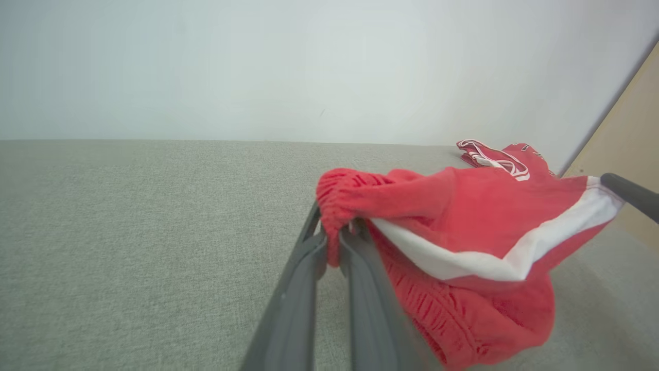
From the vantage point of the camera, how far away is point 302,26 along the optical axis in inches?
18.94

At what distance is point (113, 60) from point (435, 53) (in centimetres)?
67.6

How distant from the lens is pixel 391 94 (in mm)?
630

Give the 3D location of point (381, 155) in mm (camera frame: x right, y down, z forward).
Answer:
(93, -70, 441)

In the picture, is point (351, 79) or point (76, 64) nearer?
point (76, 64)

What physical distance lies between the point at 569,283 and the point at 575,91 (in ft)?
3.114

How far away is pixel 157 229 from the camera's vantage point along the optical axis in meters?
0.211

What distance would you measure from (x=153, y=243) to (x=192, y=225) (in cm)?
3.2

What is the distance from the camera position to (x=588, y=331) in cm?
22.5

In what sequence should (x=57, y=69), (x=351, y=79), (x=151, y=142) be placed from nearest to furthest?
(x=151, y=142) < (x=57, y=69) < (x=351, y=79)

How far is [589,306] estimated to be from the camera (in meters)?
0.249

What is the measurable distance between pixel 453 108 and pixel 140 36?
0.750 metres

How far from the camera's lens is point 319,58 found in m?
0.525

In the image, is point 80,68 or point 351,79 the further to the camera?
point 351,79

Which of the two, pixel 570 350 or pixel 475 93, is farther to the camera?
pixel 475 93

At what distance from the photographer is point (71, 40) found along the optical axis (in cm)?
37.1

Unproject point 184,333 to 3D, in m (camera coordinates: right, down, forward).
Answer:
(-0.093, 0.089, 0.156)

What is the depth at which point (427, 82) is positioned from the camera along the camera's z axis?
644mm

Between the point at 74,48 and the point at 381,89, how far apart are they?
1.953ft

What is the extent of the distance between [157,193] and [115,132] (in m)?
0.345

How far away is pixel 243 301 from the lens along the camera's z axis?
17.8cm

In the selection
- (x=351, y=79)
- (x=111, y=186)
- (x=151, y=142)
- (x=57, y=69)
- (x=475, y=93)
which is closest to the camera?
(x=111, y=186)

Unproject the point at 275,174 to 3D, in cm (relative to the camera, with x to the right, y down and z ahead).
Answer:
(-6.8, -2.6, 31.5)
